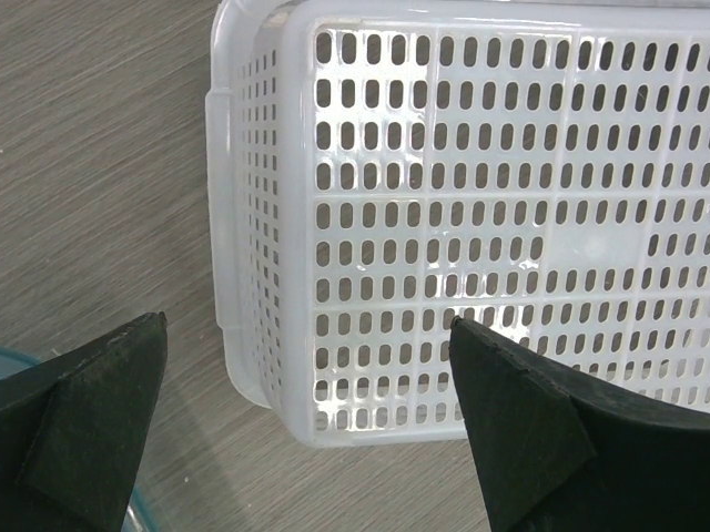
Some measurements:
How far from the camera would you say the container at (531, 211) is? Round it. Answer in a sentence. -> The distance between the lens and the container at (531, 211) is 23 cm.
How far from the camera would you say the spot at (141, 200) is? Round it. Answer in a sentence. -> The distance between the lens and the spot at (141, 200) is 32 cm.
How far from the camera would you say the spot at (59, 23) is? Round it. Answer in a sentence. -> The distance between the lens and the spot at (59, 23) is 32 cm.
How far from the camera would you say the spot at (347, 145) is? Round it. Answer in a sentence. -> The distance between the lens and the spot at (347, 145) is 20 cm.
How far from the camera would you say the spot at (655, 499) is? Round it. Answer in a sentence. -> The distance between the lens and the spot at (655, 499) is 6 cm.
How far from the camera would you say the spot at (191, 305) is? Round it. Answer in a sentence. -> The distance between the lens and the spot at (191, 305) is 32 cm.
